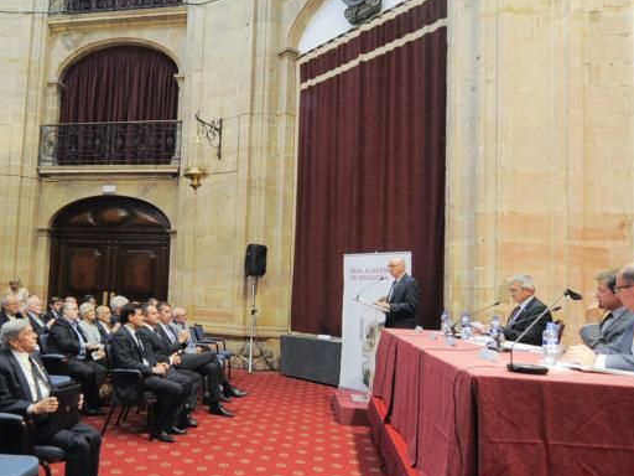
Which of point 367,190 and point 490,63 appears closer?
point 490,63

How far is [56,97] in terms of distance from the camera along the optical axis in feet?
34.9

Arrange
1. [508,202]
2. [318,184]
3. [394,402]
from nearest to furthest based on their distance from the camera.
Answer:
[394,402] → [508,202] → [318,184]

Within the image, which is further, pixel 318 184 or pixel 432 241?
pixel 318 184

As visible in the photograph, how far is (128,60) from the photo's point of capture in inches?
430

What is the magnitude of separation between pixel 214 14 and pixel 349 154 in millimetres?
3735

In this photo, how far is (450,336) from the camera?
4482 millimetres

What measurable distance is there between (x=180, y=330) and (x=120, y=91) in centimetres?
571

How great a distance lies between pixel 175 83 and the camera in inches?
427

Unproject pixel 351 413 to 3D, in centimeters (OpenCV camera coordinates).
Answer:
(29, 165, 581)

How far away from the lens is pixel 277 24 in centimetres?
979

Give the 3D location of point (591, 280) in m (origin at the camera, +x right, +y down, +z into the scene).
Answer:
(2.30, 0.38, 5.79)

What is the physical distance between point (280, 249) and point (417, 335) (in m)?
4.86

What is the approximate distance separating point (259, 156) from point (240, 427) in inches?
195

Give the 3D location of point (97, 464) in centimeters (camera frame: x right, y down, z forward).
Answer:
(-125, 129, 325)

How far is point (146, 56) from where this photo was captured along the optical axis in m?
11.0

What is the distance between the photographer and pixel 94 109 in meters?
10.8

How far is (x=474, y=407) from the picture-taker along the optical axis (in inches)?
92.9

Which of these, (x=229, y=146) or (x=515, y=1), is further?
(x=229, y=146)

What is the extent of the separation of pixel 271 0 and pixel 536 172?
562 centimetres

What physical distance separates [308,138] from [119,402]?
18.0 feet

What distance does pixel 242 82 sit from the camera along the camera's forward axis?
31.7 feet

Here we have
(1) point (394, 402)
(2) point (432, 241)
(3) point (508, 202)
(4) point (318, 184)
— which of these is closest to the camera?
(1) point (394, 402)
